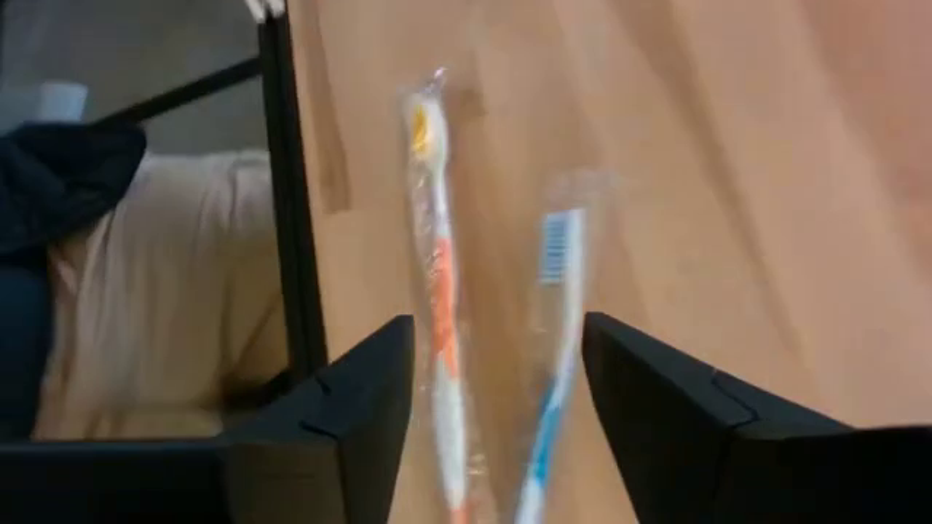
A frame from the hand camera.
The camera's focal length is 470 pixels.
<question>What up/down adjustment of the end effector, in its own frame, centers it on the blue-handled toothbrush at column 546, row 431? (Unit: centimeters) Leave out the unit. Use signs: + is up.</question>
<answer>-6.7</answer>
<question>Figure out whether the orange-handled toothbrush at column 436, row 291 lies left or right of the hand.</question>
<answer>left</answer>
<question>lateral offset of the blue-handled toothbrush at column 546, row 431 from the gripper fingers? (Unit: centimeters) Leave out the unit. Use signs: + is left.</question>
<answer>-2.0</answer>
<question>Say the depth of the blue-handled toothbrush at column 546, row 431. (Unit: centimeters) Leave out the unit.</question>
<answer>17.6</answer>
